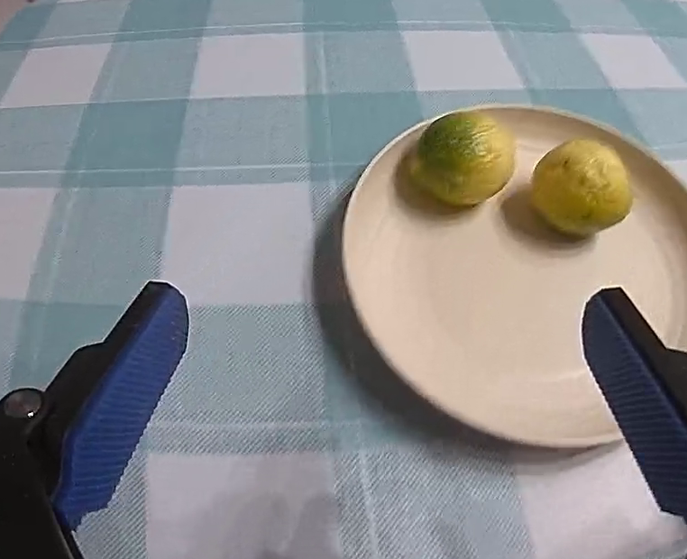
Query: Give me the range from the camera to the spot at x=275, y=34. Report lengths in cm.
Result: 40.4 cm
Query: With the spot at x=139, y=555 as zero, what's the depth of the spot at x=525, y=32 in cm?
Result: 19.8 cm
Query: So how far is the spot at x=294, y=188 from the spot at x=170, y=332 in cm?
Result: 22.4 cm
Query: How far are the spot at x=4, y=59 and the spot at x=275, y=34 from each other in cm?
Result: 23.7 cm
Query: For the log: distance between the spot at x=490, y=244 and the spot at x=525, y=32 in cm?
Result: 22.8 cm
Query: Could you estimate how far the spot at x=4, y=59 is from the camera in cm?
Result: 37.8 cm
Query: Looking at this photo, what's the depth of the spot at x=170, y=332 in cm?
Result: 11.0 cm
